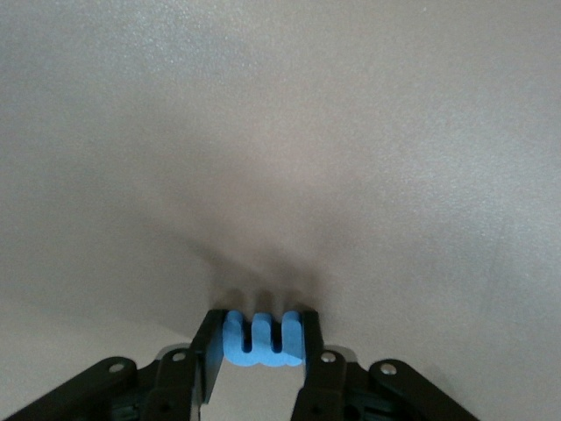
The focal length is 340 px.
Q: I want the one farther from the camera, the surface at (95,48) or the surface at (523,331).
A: surface at (523,331)
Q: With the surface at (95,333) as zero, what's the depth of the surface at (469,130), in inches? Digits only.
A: -1.1
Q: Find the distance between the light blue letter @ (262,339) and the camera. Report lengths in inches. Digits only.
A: 5.8
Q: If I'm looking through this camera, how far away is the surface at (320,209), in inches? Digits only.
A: 5.6
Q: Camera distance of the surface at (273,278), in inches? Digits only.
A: 5.9
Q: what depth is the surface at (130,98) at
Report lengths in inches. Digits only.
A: 5.2
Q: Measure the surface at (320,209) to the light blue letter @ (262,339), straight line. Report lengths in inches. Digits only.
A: 2.5
